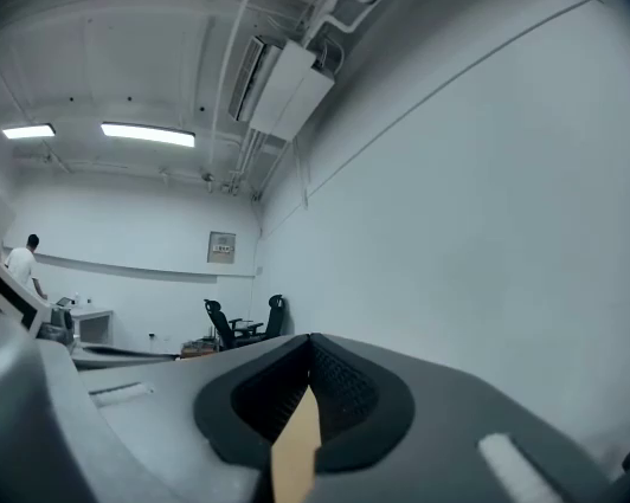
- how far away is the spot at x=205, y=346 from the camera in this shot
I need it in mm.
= 2271
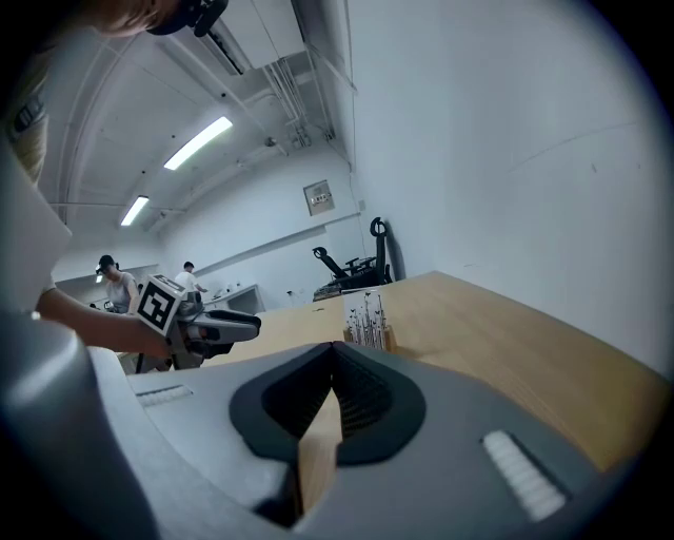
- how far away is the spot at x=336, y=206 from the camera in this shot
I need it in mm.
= 2620
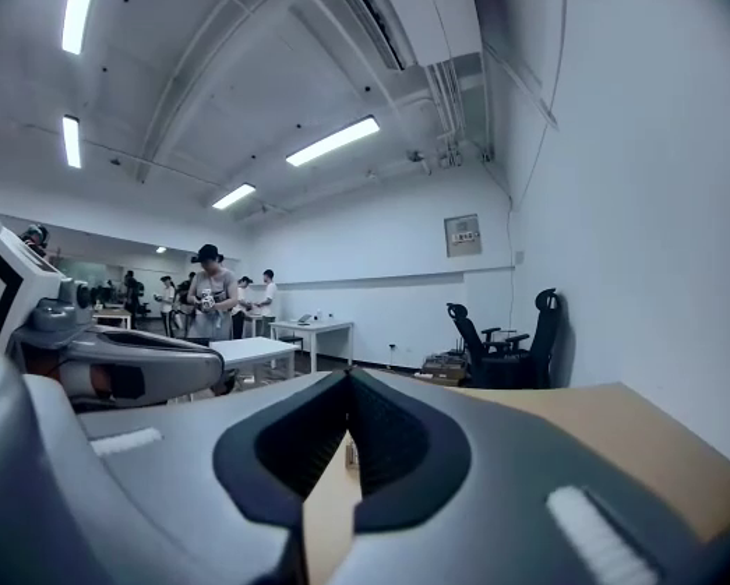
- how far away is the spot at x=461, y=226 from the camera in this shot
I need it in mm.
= 2617
